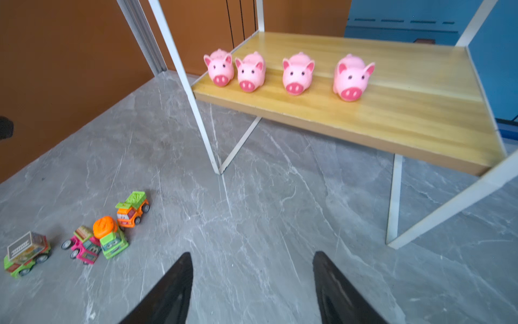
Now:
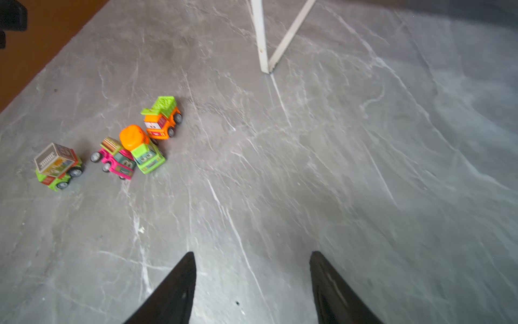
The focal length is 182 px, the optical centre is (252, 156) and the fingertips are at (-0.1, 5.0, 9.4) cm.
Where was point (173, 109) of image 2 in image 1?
[143, 202]
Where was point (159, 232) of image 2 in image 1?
[109, 317]
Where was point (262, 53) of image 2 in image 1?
[217, 158]
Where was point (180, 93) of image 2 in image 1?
[151, 186]
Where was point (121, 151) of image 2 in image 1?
[91, 238]
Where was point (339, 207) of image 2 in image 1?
[260, 285]
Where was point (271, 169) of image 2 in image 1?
[213, 252]
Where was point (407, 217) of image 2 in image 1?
[306, 291]
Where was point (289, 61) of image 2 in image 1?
[235, 166]
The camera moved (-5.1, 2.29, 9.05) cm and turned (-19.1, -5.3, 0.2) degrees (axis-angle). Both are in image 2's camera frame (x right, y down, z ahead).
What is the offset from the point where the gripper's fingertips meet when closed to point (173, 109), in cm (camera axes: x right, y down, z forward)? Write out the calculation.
In image 1: (143, 202)
Lens distortion: small, but non-square pixels can throw off triangulation
Estimated depth ≈ 23.9 cm
Right of the camera ≈ -10.3 cm
Down from the camera ≈ -5.7 cm
Offset = (right, down, depth) - fingertips = (-10.3, -5.7, 23.9) - (-0.1, 5.0, 9.4) = (-10.2, -10.7, 14.5) cm
Between the fingers? no
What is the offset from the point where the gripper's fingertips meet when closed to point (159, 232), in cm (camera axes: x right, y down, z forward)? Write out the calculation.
In image 1: (109, 317)
Lens distortion: small
Without the rotation = (109, 317) rotated by (19.1, 5.3, -0.2) degrees = (157, 226)
Shift in y = 226 - 232 = -6 px, too small to triangulate
Estimated depth ≈ 20.3 cm
Right of the camera ≈ -10.3 cm
Down from the camera ≈ 7.9 cm
Offset = (right, down, depth) - fingertips = (-10.3, 7.9, 20.3) - (-0.1, 5.0, 9.4) = (-10.2, 2.9, 10.9) cm
Between the fingers? no
